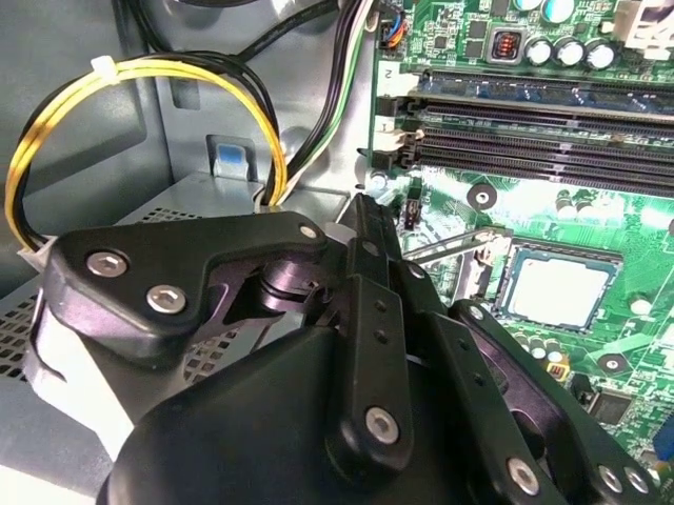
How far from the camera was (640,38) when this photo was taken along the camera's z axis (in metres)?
0.11

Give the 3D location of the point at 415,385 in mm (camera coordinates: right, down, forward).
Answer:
(16, 28, 86)

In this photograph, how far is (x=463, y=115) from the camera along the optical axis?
15.3 centimetres

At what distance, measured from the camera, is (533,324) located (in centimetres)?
19.4

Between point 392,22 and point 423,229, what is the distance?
86mm

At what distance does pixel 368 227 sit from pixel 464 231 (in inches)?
2.57

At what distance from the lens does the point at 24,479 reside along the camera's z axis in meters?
0.09

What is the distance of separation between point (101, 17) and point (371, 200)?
13.2 centimetres

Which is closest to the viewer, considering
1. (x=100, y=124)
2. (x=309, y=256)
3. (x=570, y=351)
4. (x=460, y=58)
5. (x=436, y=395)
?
(x=436, y=395)

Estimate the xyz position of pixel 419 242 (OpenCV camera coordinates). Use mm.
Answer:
(38, -4, 192)

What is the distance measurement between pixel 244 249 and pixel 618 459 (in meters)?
0.09

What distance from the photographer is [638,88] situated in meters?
0.13

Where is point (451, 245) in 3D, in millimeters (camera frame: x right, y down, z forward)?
(52, -2, 187)

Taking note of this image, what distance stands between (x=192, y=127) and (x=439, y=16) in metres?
0.13

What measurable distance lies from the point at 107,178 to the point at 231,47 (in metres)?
0.08

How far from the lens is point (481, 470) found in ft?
0.21

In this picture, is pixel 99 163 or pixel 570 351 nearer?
pixel 99 163

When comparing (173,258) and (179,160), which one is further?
(179,160)

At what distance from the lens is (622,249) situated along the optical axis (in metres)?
0.17

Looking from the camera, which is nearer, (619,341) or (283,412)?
(283,412)

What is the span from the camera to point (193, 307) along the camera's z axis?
0.07m

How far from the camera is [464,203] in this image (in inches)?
6.95

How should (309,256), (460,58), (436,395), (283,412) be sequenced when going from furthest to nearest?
1. (460,58)
2. (309,256)
3. (436,395)
4. (283,412)
